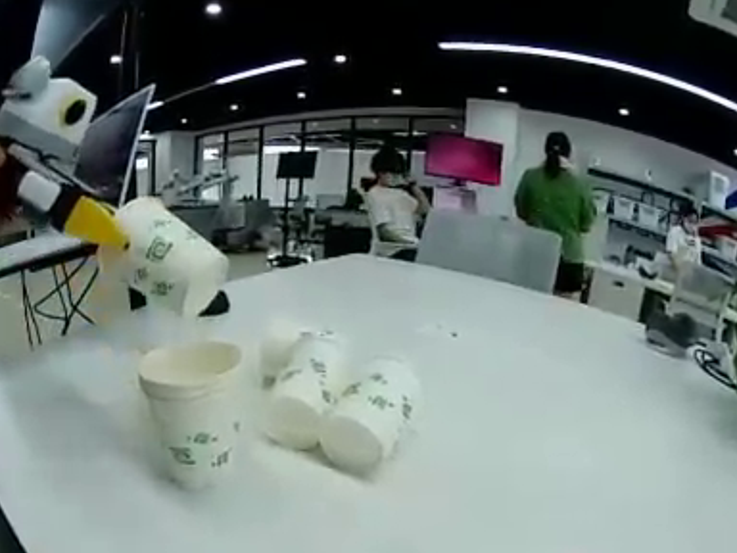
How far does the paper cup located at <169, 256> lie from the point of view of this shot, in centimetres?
It's about 25.3 centimetres away.
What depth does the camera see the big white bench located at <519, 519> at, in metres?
It's roughly 0.242 metres from the lens.
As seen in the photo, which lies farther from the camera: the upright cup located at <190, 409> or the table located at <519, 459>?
The more distant is the table.
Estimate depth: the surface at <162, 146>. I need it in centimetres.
534.0 centimetres.
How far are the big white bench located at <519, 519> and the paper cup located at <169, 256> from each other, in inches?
It's about 12.3 inches.
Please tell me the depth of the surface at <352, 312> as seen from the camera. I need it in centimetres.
70.6 centimetres.
